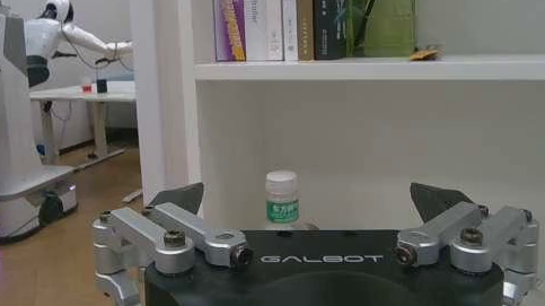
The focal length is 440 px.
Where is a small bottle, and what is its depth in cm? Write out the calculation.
Position in the image: (283, 199)
Edges: (281, 170), (283, 223)
Size in pixels = sqrt((283 - 281)^2 + (223 - 170)^2) = 53 px
True size: about 6.5 cm
Distance from the camera = focal length * true size / size in pixels = 440 * 6.5 / 53 = 54.0 cm
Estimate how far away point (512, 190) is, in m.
0.675
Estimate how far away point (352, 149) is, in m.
0.742
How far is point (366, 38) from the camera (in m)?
0.589
